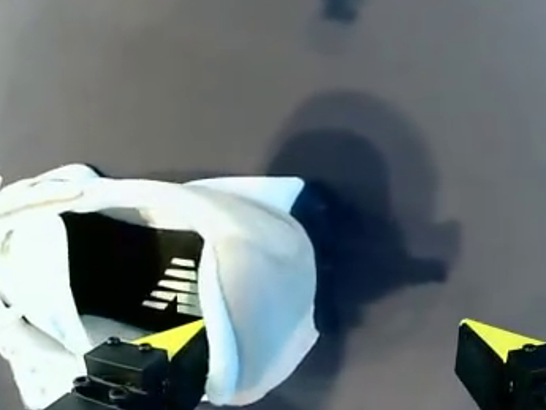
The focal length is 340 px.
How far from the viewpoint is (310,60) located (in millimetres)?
186

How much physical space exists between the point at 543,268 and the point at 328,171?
0.530 feet

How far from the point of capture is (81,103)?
0.21 meters

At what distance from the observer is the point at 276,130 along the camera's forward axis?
19.1 centimetres

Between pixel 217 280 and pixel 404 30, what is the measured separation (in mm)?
183

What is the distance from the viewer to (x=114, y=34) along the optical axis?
0.678 ft

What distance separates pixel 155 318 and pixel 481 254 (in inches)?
7.54

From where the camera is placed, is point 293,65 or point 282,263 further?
point 293,65

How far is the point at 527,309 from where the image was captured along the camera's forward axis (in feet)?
0.56

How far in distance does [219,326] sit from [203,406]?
173 mm

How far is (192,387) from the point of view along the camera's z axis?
3.27 inches

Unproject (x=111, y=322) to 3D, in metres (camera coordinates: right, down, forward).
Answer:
(-0.090, 0.062, 0.160)

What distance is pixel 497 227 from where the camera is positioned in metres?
0.17

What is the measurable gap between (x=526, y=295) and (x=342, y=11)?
8.81 inches

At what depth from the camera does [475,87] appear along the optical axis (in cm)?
17.1

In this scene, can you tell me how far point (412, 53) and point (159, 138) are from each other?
16.6 centimetres

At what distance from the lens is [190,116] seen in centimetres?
19.9

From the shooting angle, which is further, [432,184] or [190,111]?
[190,111]

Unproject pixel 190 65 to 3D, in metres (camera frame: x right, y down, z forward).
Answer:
(-0.056, -0.087, 0.198)

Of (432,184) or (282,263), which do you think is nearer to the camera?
(282,263)

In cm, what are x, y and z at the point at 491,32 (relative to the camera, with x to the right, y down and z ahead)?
(14.0, -11.8, 16.6)
